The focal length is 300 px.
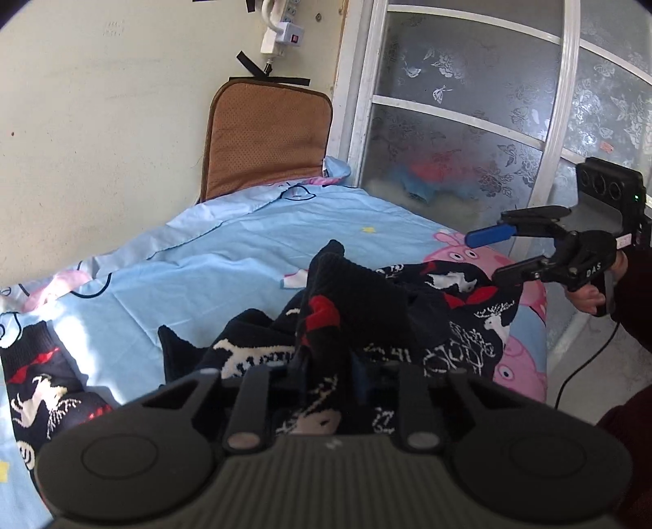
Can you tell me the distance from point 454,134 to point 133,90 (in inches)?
24.42

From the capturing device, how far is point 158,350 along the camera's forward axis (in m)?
0.236

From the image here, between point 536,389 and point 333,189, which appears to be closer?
point 536,389

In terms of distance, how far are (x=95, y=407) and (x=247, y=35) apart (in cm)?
62.4

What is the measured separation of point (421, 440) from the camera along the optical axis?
59 mm

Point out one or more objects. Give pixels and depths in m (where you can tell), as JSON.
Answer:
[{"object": "dark knit sweater", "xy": [367, 309]}, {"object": "light blue bedsheet", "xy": [228, 261], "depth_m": 0.355}, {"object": "frosted glass door", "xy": [469, 134]}, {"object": "brown cushion", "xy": [265, 134], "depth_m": 0.519}]

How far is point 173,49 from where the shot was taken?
329 millimetres

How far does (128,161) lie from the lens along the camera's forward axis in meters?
0.369

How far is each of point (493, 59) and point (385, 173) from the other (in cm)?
39.0

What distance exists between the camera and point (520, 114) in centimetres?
47.5

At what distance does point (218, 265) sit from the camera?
352 mm

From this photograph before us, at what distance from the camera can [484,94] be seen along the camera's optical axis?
19.79 inches

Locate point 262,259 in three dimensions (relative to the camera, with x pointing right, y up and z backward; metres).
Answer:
(-0.087, 0.025, -0.368)

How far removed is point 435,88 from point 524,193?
30.1 cm

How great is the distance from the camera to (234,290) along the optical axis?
12.59 inches

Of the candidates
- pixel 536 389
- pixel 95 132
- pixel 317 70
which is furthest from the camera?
pixel 317 70

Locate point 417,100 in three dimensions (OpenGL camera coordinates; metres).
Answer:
(0.191, 0.408, -0.590)

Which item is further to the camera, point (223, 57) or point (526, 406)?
point (223, 57)
